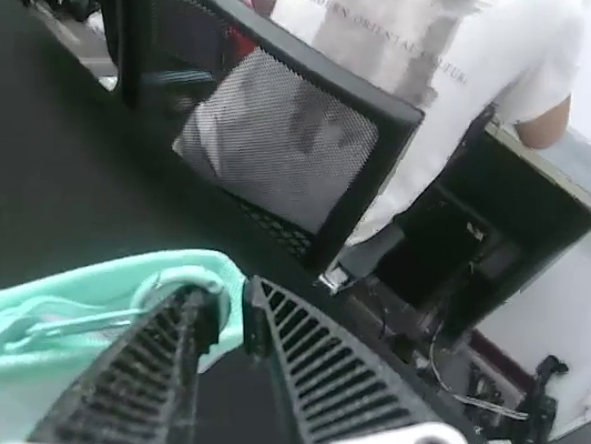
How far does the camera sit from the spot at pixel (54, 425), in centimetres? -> About 7.8 centimetres from the camera.
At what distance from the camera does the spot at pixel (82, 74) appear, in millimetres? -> 616 millimetres from the camera.
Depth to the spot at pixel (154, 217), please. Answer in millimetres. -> 484 millimetres or so.
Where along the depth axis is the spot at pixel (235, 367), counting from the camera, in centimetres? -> Close to 39.4 centimetres.
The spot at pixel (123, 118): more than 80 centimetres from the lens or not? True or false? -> false
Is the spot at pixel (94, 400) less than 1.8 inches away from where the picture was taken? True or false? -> false
